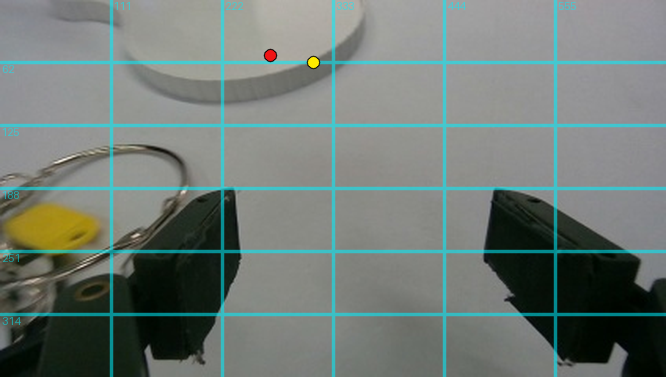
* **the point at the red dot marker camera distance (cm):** 20.7
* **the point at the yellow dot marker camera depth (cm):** 20.5
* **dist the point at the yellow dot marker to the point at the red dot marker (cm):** 2.6
